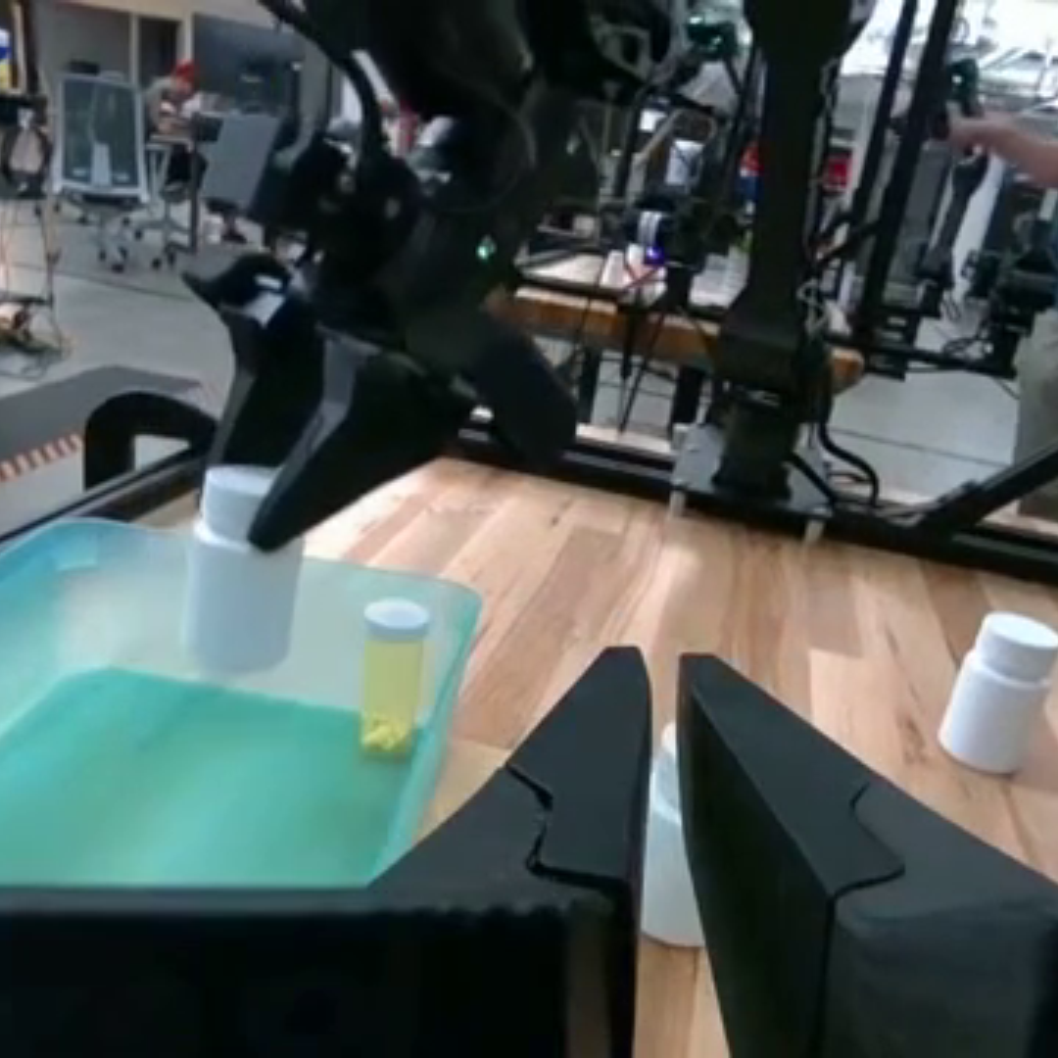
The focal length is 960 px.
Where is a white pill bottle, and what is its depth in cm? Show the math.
Position in the image: (236, 583)
Endpoints: (243, 465), (243, 674)
Apparent span = 674 - 465 = 209 px
True span ≈ 8.2 cm
Distance = focal length * true span / apparent span = 960 * 8.2 / 209 = 37.7 cm
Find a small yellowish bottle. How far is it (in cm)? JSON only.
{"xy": [395, 674], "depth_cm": 38.5}
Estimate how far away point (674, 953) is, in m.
0.328
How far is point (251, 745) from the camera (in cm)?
39.5
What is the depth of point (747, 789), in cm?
8.1
